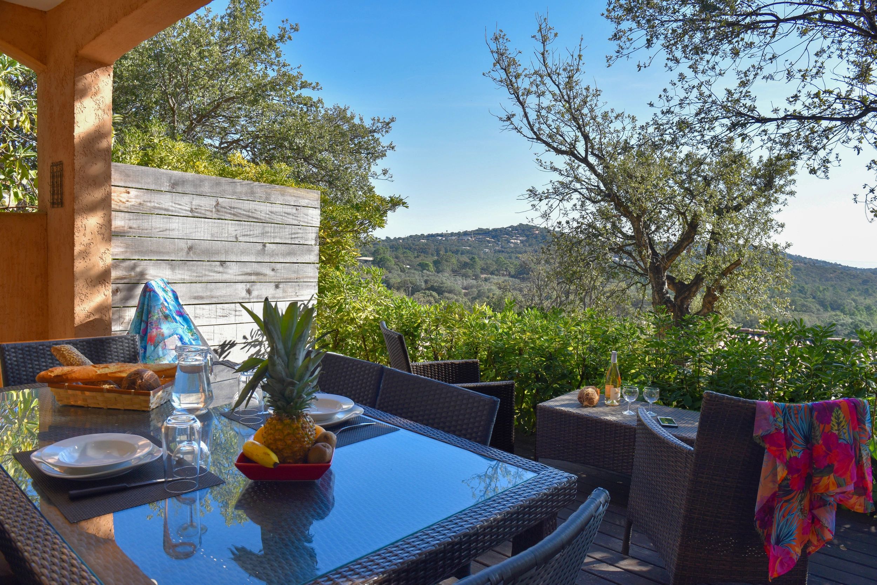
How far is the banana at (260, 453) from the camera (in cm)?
119.6
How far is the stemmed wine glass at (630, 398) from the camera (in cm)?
283.0
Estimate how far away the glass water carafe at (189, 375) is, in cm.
145.4
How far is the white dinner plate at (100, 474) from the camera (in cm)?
120.0
